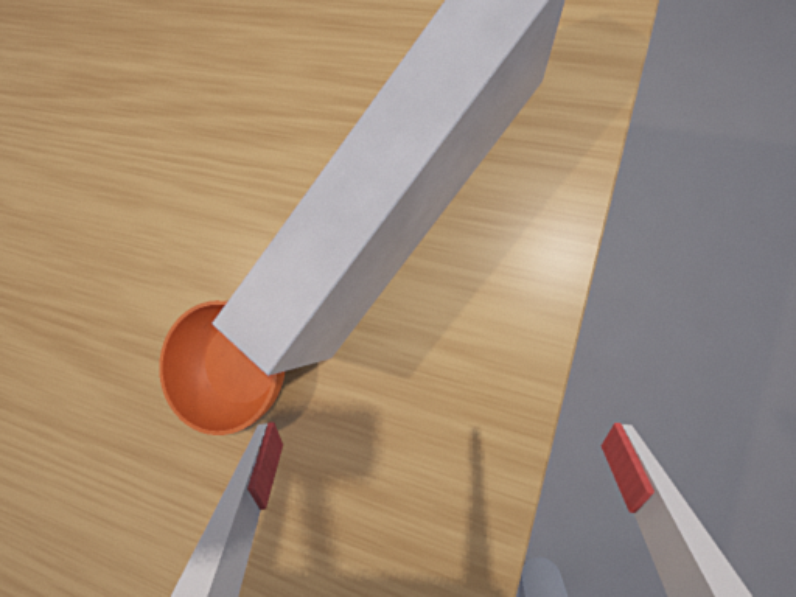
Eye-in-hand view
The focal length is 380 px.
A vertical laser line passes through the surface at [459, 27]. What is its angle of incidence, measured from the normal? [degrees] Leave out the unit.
0
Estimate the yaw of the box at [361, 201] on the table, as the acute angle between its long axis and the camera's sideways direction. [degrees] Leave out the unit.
52
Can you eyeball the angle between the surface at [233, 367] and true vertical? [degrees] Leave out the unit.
90
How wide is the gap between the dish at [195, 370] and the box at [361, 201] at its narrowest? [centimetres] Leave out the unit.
0.5
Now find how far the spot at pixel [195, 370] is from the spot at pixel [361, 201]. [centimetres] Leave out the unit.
21.6
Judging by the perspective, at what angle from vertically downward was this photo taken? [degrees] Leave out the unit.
12
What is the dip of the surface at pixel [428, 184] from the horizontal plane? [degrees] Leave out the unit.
90
